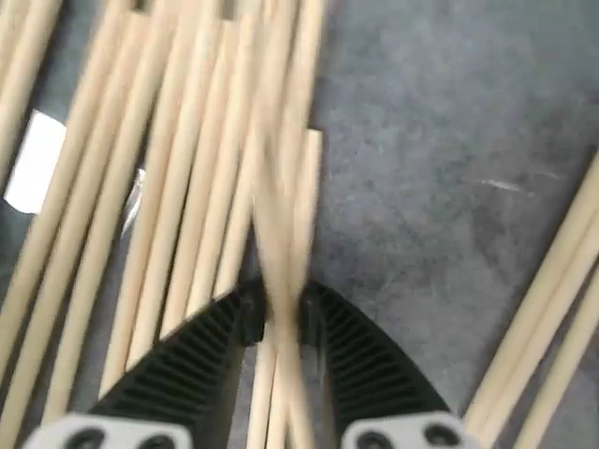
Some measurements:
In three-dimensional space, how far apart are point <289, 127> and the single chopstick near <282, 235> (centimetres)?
about 2.8cm

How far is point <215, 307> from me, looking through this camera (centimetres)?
about 10.5cm

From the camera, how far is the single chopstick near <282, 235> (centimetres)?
about 11.3cm

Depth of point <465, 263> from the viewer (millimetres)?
about 119mm

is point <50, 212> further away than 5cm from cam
yes

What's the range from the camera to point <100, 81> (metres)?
about 0.103m

